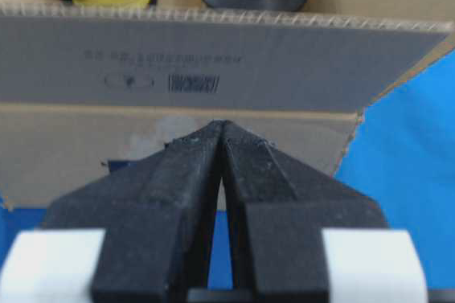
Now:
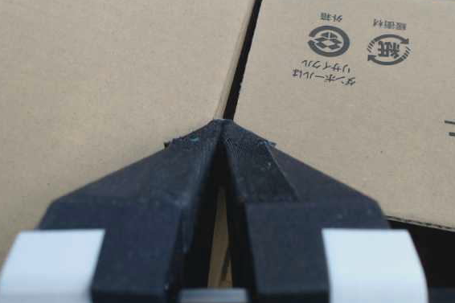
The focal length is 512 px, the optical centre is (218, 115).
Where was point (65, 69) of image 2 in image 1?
out of view
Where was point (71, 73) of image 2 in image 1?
out of view
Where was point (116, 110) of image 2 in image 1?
out of view
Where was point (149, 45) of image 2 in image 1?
out of view
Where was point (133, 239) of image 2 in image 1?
on the gripper
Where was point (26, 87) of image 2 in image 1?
out of view
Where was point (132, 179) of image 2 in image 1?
on the gripper
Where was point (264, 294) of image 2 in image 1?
on the gripper
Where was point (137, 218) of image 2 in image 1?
on the gripper
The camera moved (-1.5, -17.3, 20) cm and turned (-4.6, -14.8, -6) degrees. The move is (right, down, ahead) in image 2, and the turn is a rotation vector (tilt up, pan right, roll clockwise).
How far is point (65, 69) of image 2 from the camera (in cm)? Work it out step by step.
Same point in image 1: out of view, so can't triangulate
Depth ≈ 16.5 cm
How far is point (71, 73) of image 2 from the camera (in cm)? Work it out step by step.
Same point in image 1: out of view, so can't triangulate
Depth ≈ 16.5 cm
